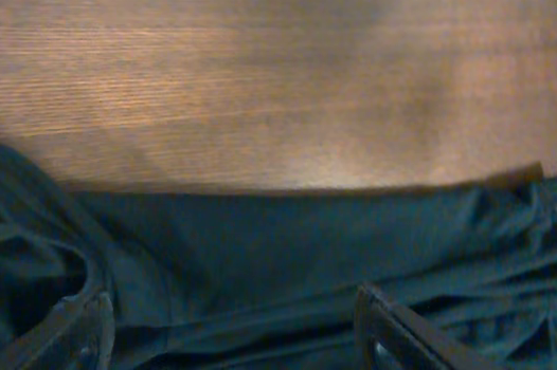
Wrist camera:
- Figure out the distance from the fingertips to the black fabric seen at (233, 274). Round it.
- 5 inches.
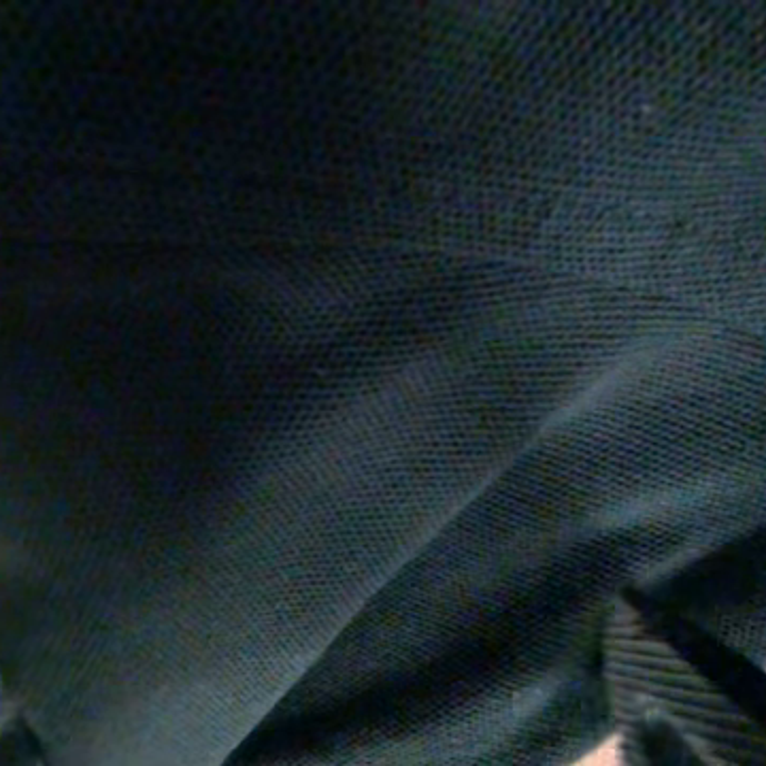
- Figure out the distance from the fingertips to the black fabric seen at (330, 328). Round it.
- 2 inches.
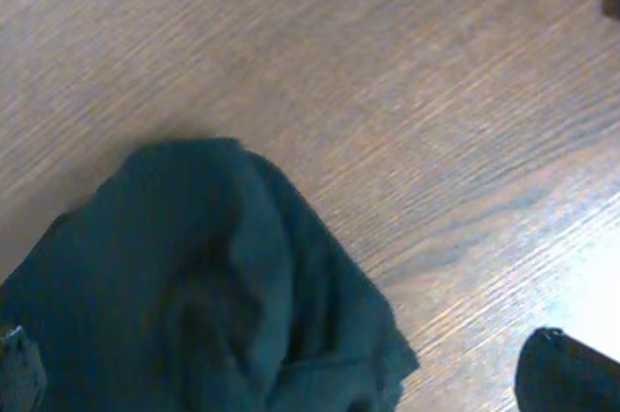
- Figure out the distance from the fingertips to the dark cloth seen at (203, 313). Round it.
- 5 inches.
